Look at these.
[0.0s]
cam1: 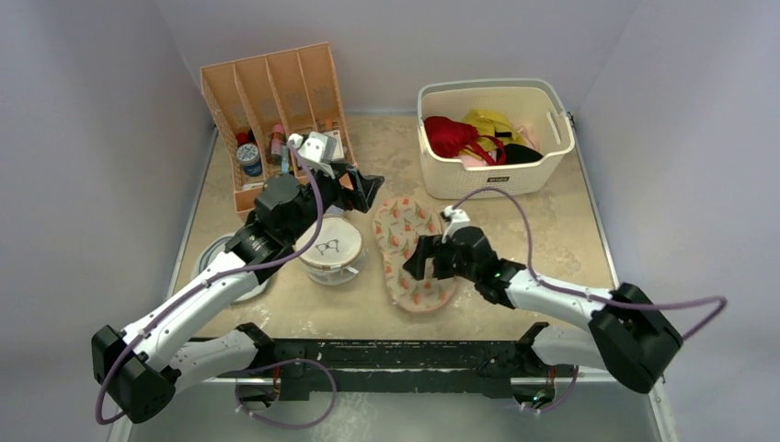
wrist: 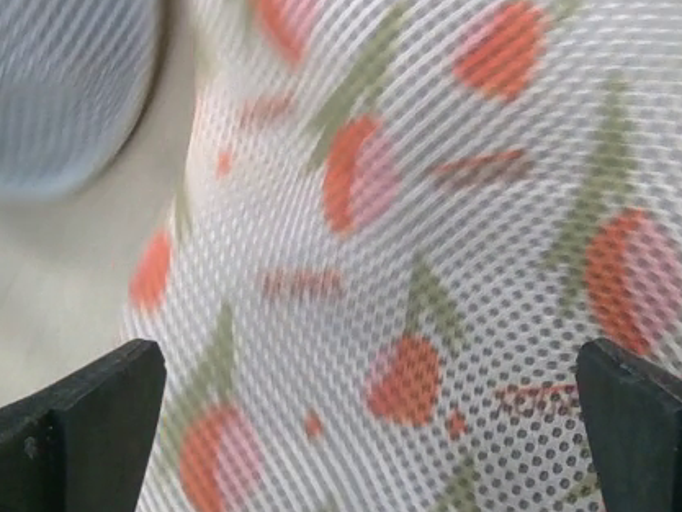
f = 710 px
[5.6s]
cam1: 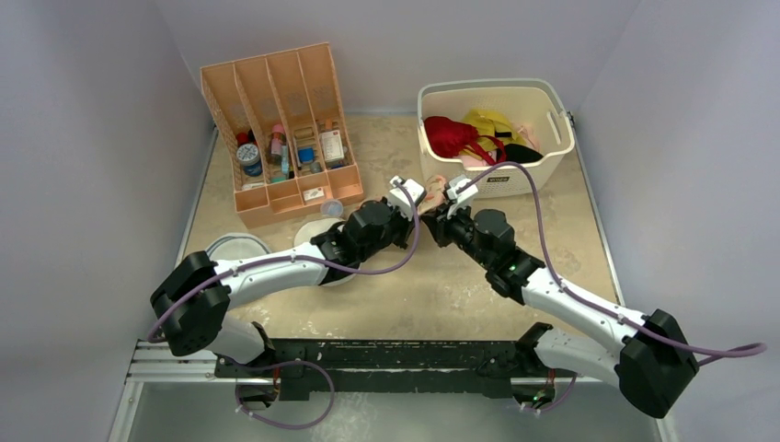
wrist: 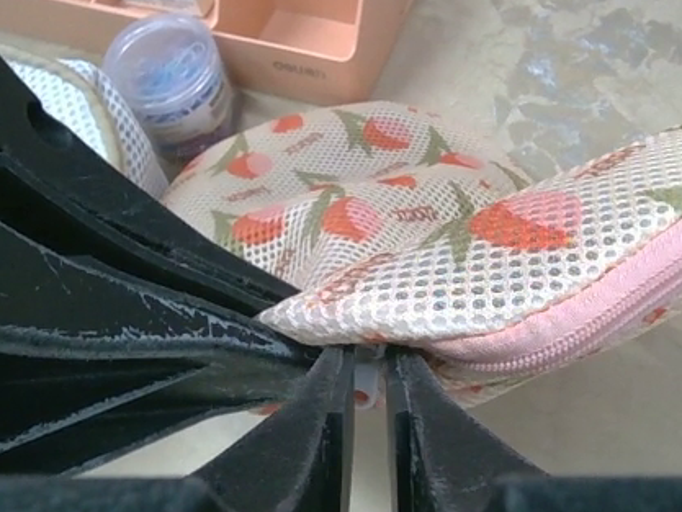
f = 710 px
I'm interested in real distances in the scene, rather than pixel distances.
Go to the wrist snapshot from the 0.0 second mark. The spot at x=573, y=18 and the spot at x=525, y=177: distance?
1.3 in

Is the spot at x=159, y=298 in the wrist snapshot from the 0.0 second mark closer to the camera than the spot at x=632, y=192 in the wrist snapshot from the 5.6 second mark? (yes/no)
no

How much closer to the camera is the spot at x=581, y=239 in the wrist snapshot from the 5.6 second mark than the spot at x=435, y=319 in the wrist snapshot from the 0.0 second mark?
1.1 in

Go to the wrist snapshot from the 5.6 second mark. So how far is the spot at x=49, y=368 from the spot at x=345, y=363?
2.0 in

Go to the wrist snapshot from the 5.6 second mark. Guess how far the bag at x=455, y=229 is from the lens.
5.7 in

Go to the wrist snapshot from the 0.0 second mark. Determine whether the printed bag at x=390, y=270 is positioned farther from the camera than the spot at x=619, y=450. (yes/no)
yes

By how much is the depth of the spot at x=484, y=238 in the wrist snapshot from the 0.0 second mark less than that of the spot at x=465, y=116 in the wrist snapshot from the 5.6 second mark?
9.3 in

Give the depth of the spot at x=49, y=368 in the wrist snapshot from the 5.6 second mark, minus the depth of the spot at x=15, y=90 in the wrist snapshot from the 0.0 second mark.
-3.9 in

